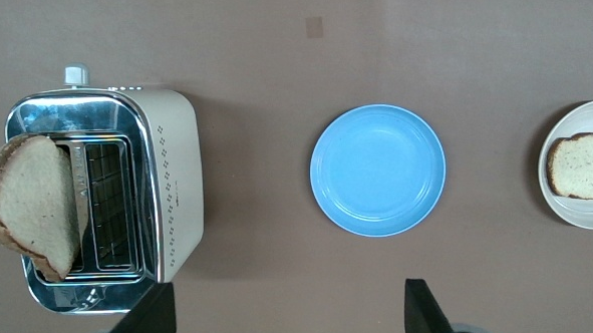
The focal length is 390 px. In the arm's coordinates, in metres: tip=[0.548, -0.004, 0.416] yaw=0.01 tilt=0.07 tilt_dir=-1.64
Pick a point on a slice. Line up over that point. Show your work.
Slice: at (34, 196)
Spot straight below the gripper: (311, 140)
Gap right in the picture ≈ -0.264 m
Gap up in the picture ≈ -0.016 m
Picture right, in the arm's axes = (cos(yaw), sin(yaw)) = (cos(0.01), sin(0.01)) = (1.000, 0.010)
Picture up, in the arm's axes = (-sin(yaw), cos(yaw)) = (-0.010, 1.000)
Move = gap right × picture right + gap up × picture up = -0.264 × (1.000, 0.010) + (-0.016) × (-0.010, 1.000) = (-0.264, -0.019) m
Target = tip + move = (0.548, -0.004) + (-0.264, -0.019) = (0.284, -0.023) m
Length of the move = √((-0.264)² + (-0.019)²) = 0.265 m
Lined up before moving (within 0.02 m)? 0.265 ≥ 0.02, so no
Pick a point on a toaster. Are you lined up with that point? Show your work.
Toaster: at (127, 137)
Spot straight below the gripper: (311, 140)
Gap right in the picture ≈ -0.185 m
Gap up in the picture ≈ 0.034 m
Picture right, in the arm's axes = (cos(yaw), sin(yaw)) = (cos(0.01), sin(0.01)) = (1.000, 0.010)
Picture up, in the arm's axes = (-sin(yaw), cos(yaw)) = (-0.010, 1.000)
Move = gap right × picture right + gap up × picture up = -0.185 × (1.000, 0.010) + 0.034 × (-0.010, 1.000) = (-0.185, 0.032) m
Target = tip + move = (0.548, -0.004) + (-0.185, 0.032) = (0.363, 0.028) m
Length of the move = √((-0.185)² + 0.032²) = 0.188 m
Lined up (within 0.02 m)? 0.188 ≥ 0.02, so no
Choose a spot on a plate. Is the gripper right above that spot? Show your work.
Plate: at (377, 168)
Spot straight below the gripper: (311, 140)
Gap right in the picture ≈ 0.099 m
Gap up in the picture ≈ -0.043 m
Picture right, in the arm's axes = (cos(yaw), sin(yaw)) = (cos(0.01), sin(0.01)) = (1.000, 0.010)
Picture up, in the arm's axes = (-sin(yaw), cos(yaw)) = (-0.010, 1.000)
Move = gap right × picture right + gap up × picture up = 0.099 × (1.000, 0.010) + (-0.043) × (-0.010, 1.000) = (0.099, -0.042) m
Target = tip + move = (0.548, -0.004) + (0.099, -0.042) = (0.647, -0.046) m
Length of the move = √(0.099² + (-0.042)²) = 0.108 m
Lined up (within 0.02 m)? 0.108 ≥ 0.02, so no
